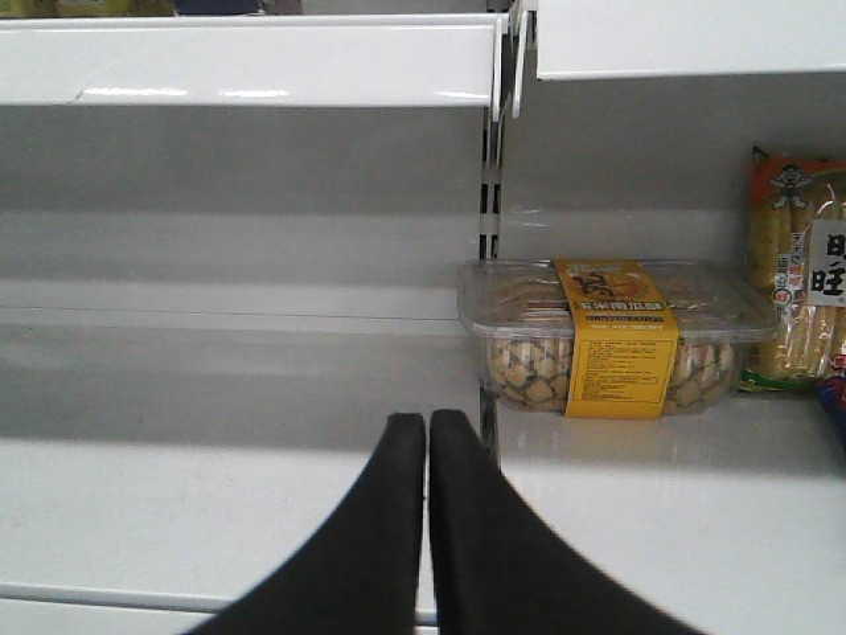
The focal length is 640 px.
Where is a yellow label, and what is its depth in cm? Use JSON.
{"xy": [614, 338], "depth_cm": 46.8}
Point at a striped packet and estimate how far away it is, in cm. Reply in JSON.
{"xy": [800, 270], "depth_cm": 52.4}
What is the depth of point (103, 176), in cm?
63.8
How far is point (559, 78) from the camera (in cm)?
21.4
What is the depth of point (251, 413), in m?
0.545
